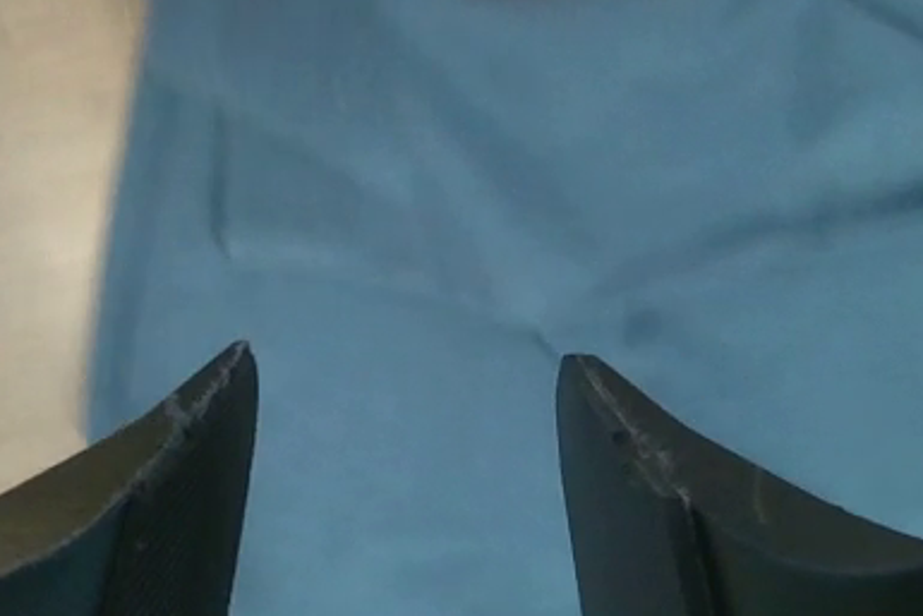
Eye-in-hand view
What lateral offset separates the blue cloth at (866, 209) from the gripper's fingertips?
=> right: 0.143 meters
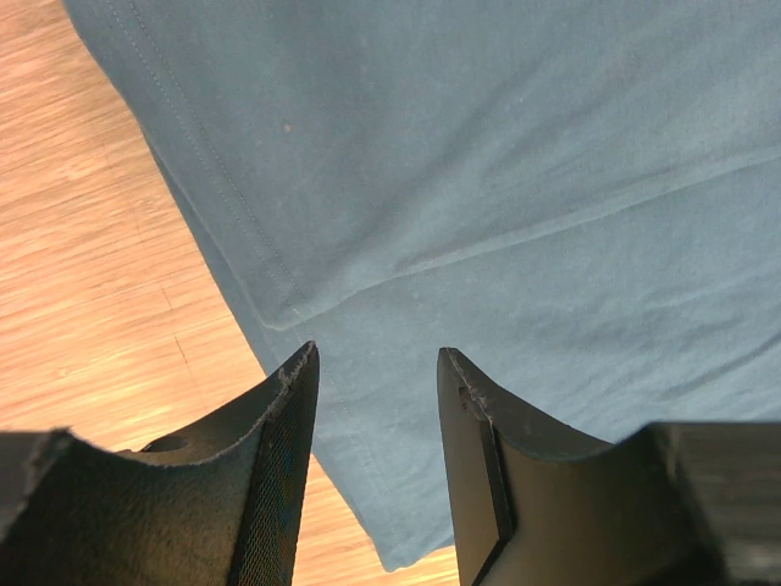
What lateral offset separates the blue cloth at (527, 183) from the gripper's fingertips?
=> right: 0.064 meters
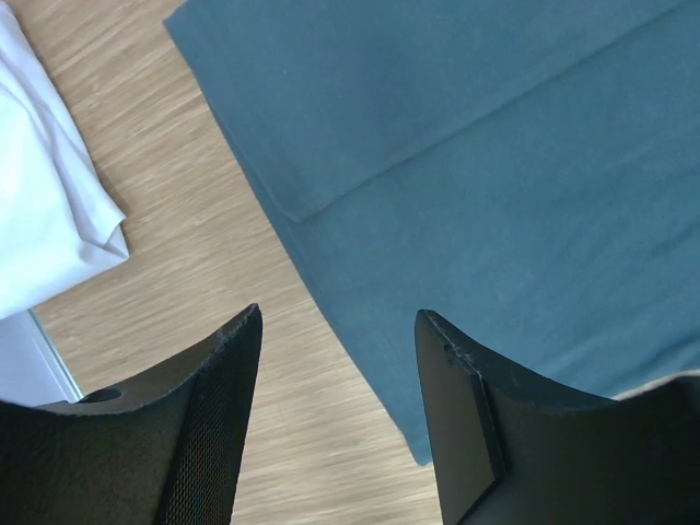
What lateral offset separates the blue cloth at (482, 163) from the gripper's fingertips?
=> right: 0.082 meters
